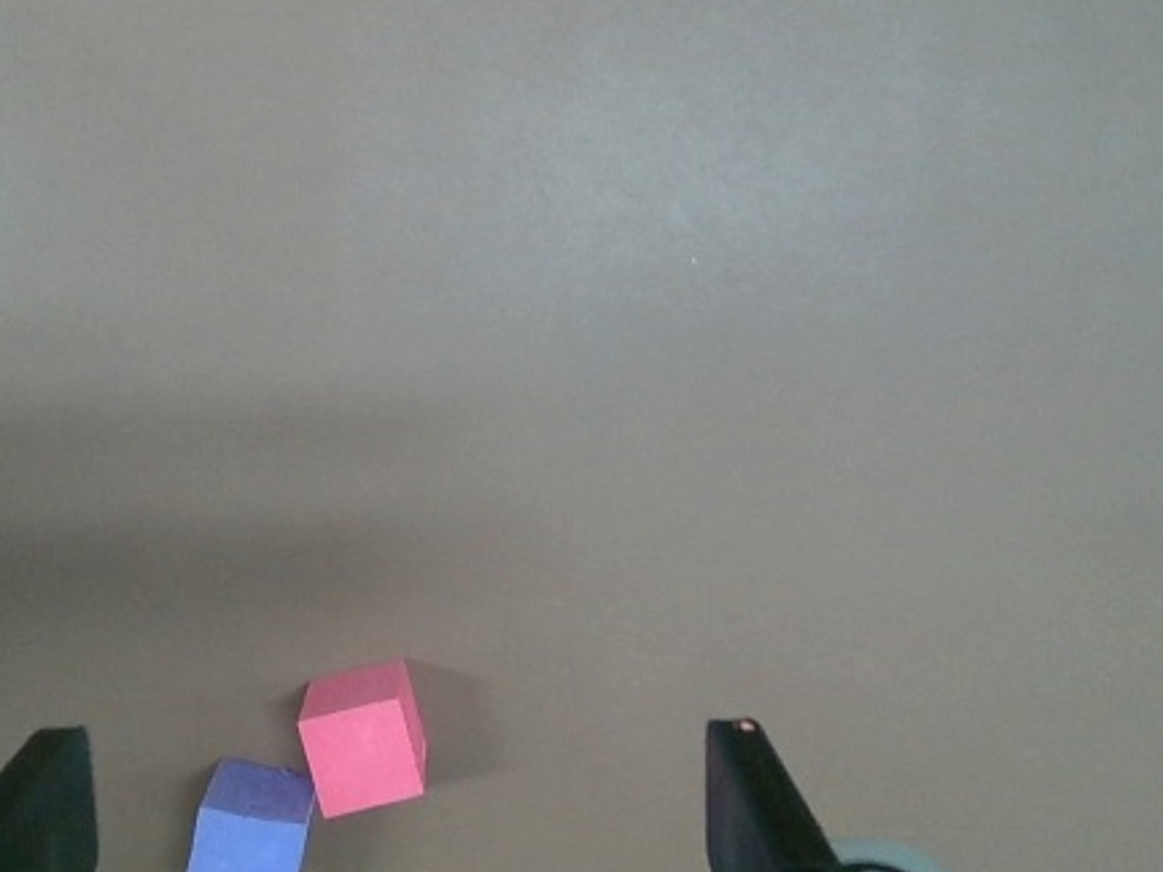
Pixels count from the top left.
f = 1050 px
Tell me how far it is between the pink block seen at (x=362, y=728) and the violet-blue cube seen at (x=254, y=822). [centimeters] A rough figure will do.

8 cm

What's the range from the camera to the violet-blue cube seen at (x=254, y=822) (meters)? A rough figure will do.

0.59 m

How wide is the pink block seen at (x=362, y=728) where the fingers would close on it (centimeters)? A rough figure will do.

7 cm

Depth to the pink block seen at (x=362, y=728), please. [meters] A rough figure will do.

0.58 m

